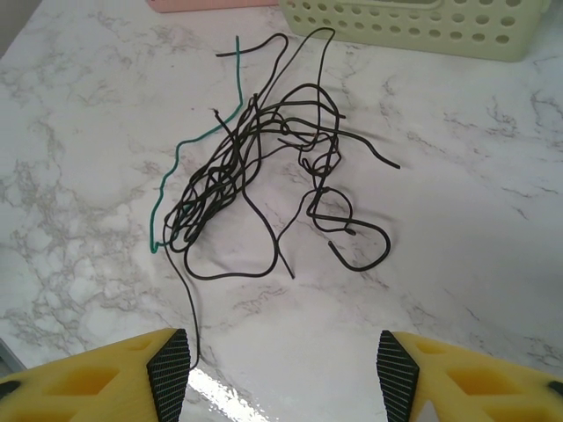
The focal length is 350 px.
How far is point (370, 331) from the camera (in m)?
0.222
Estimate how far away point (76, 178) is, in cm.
37.5
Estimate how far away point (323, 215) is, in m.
0.255
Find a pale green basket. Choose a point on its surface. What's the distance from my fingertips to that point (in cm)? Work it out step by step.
Where the fingertips would meet: at (283, 345), depth ≈ 9.3 cm
Pale green basket: at (495, 30), depth ≈ 22.5 cm
Ahead = object depth - fingertip depth = 22.5 - 9.3 = 13.2 cm
Right of the fingertips ≈ 14.0 cm
Down from the fingertips ≈ -15.6 cm
Distance = √(ahead² + right² + down²) = √(13.2² + 14.0² + (-15.6)²) = 24.8 cm
